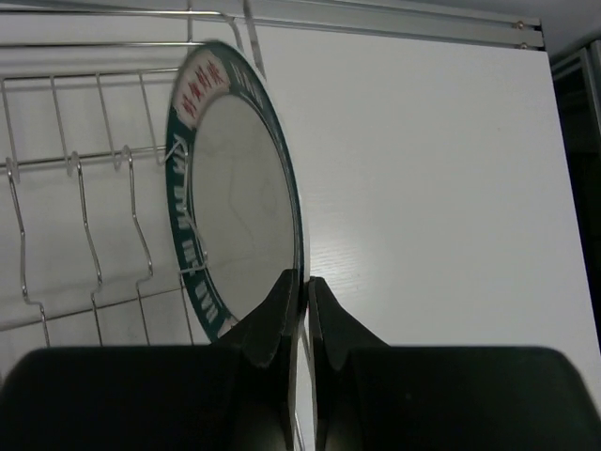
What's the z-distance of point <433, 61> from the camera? 40.9 cm
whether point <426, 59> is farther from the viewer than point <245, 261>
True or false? True
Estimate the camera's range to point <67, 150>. 28.2 cm
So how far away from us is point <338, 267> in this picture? 34.2 cm
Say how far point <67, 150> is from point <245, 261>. 18.6 cm
